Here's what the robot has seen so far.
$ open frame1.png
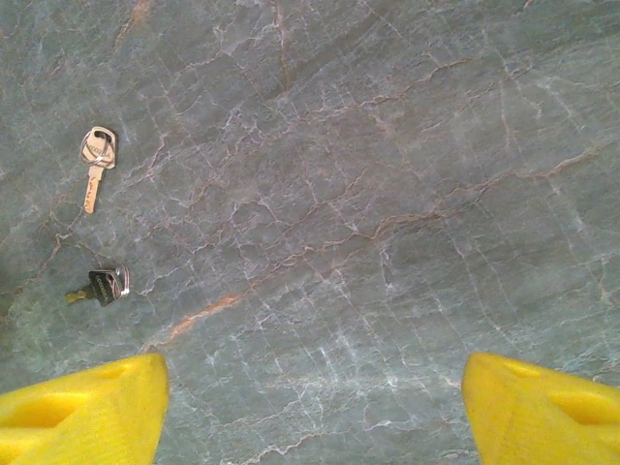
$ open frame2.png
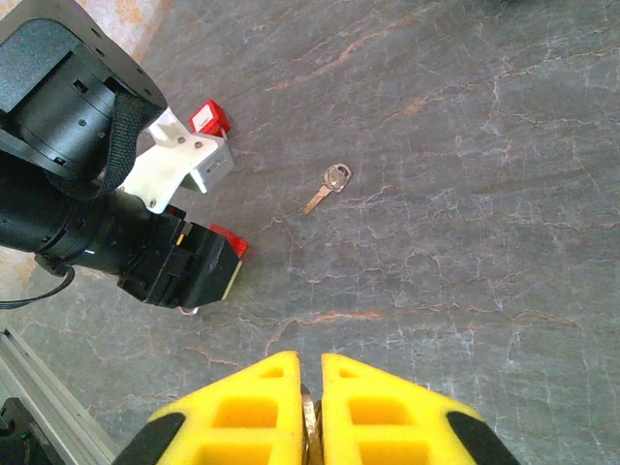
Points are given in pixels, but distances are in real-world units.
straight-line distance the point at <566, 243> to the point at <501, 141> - 8.1 cm
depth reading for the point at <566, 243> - 21.3 cm
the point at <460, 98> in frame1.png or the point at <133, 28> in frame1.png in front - The point at <460, 98> in frame1.png
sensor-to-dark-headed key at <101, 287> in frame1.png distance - 22.9 cm
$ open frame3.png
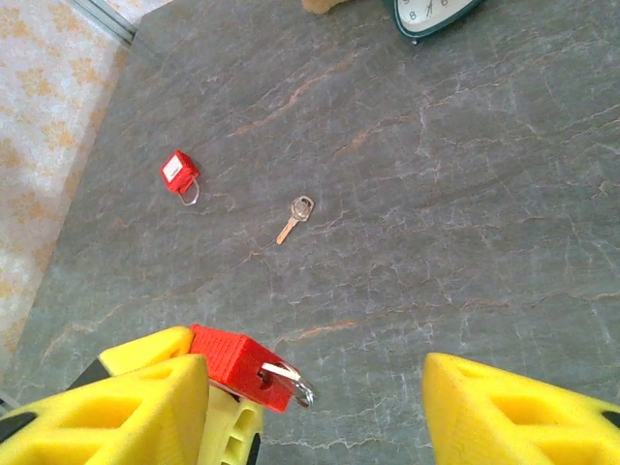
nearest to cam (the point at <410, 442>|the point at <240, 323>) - The point at <410, 442>
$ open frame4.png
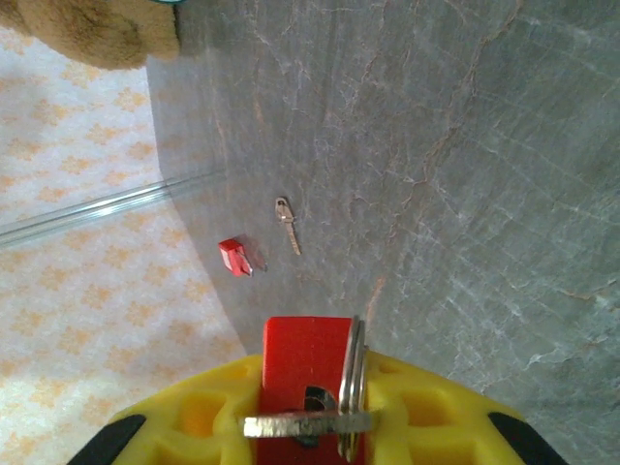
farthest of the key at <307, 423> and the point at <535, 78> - The point at <535, 78>
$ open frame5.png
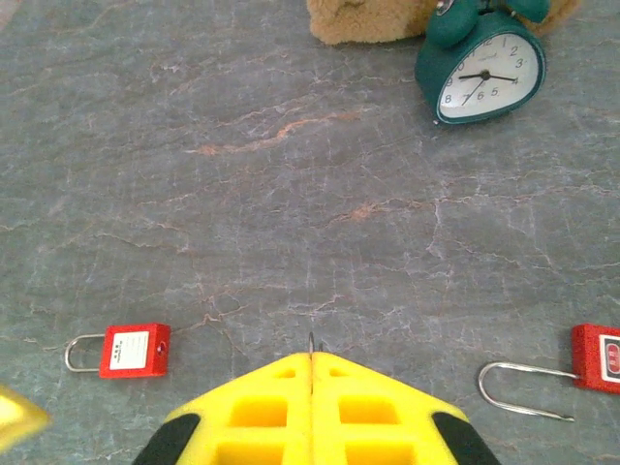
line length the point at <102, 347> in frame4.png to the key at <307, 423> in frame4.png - 83.1 cm
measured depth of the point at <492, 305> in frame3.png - 25.0 cm
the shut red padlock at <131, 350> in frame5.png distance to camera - 28.7 cm
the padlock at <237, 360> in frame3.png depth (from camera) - 15.0 cm
